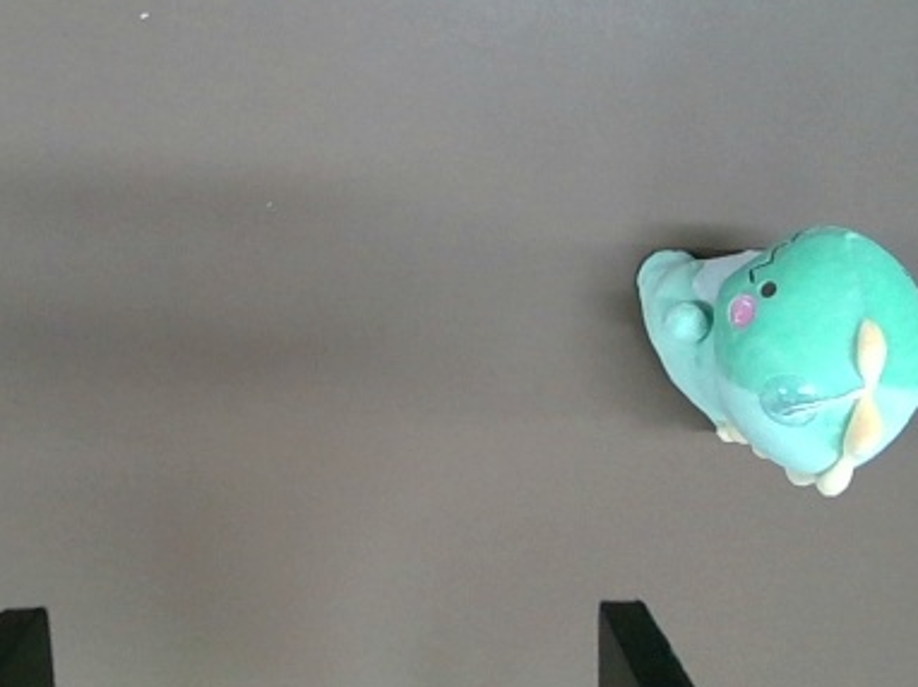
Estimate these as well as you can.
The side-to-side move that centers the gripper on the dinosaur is 20.7 centimetres to the right.
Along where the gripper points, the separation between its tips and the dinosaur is 27.4 centimetres.
